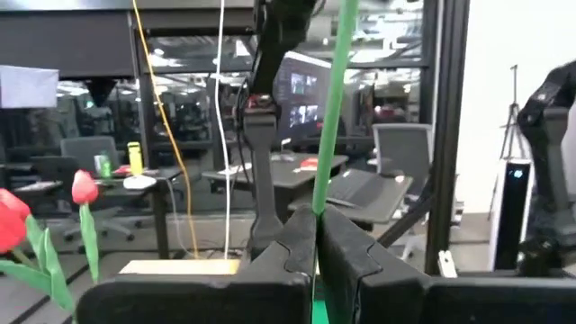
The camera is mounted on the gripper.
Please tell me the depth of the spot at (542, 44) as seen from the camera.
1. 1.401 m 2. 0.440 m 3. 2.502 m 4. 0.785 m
3

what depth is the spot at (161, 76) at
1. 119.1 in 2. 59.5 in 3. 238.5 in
1

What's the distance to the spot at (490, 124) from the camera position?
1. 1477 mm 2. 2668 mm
2

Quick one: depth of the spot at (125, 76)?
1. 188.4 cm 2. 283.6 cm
2

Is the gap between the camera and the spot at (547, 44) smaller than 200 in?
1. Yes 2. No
1

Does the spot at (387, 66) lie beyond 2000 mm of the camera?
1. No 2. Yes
2

